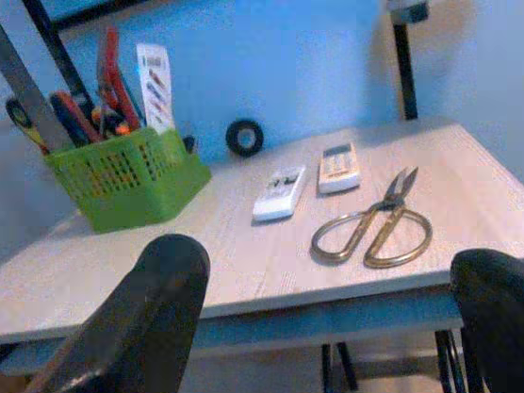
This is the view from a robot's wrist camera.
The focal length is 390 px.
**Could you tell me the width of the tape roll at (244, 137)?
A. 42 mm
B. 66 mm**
B

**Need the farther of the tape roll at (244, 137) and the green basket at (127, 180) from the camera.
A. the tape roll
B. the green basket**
A

